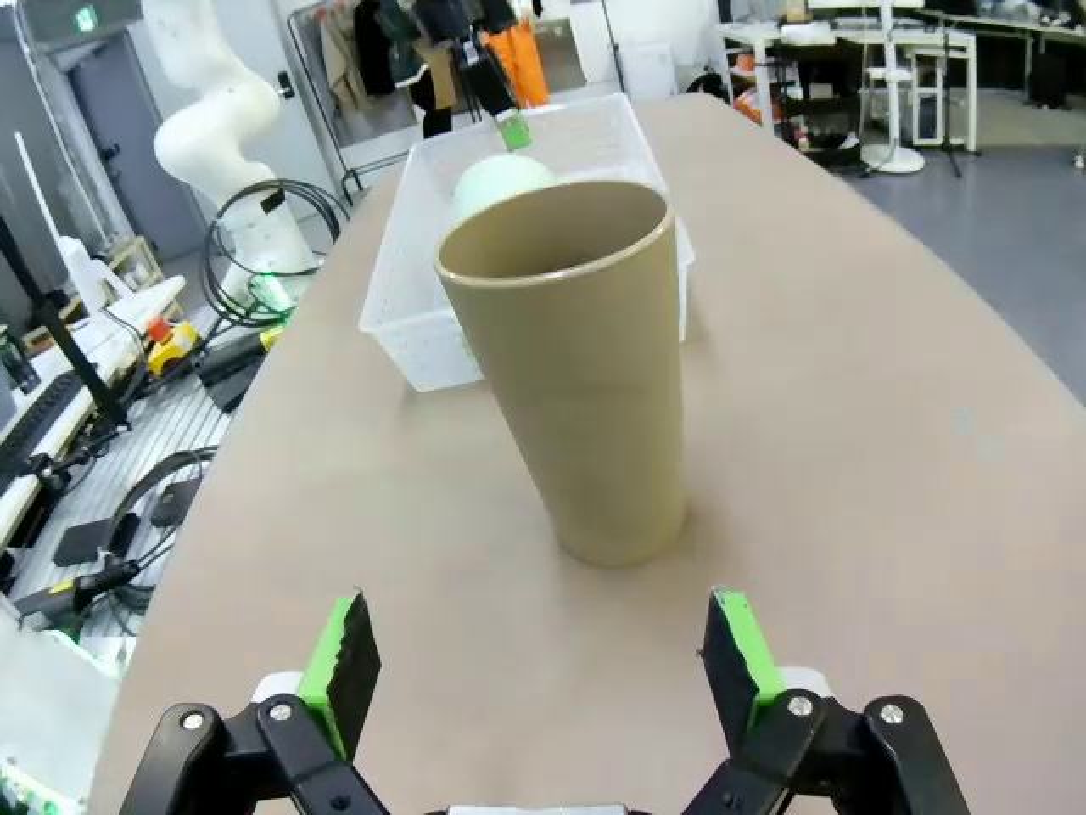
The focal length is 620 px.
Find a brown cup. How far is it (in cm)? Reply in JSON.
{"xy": [577, 376], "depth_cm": 19.9}
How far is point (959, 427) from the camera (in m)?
0.291
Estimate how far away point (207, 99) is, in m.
0.762
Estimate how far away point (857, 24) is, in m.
2.445
